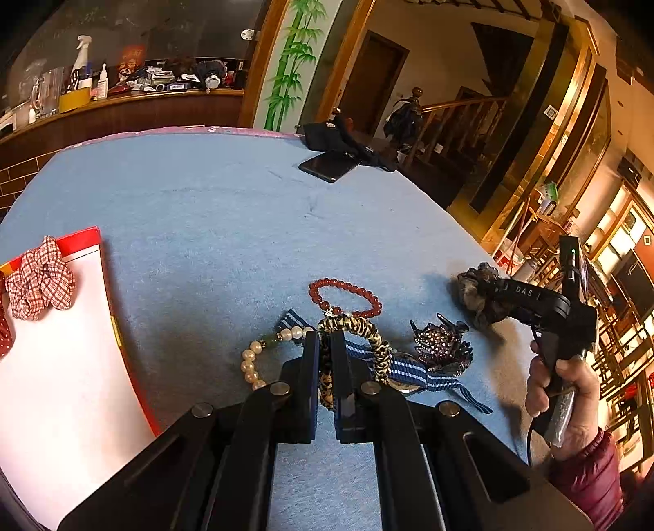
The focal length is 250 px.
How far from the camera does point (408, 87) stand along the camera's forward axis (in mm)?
3661

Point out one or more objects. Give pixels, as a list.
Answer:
- leopard-print fabric bracelet [371, 337]

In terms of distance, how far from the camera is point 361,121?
412.9 centimetres

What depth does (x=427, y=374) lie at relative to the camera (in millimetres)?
189

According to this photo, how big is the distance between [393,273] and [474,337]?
131mm

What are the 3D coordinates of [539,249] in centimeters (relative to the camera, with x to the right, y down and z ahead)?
(243.6, -26.7, 207.7)

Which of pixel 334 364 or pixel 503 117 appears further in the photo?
pixel 503 117

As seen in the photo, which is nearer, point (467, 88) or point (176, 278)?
point (176, 278)

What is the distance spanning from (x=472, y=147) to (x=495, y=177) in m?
1.748

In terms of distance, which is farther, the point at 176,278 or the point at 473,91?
the point at 473,91

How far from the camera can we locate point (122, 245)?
19.8 centimetres

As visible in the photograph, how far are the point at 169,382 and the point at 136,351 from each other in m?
0.036

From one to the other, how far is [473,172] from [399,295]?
194.5 centimetres

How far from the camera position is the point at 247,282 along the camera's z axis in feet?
0.733

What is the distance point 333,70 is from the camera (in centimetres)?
60.5

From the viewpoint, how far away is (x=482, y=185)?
62.29 inches

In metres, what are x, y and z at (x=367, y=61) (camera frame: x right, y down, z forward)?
(0.737, -3.710, 3.189)

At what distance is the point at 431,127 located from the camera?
8.334ft
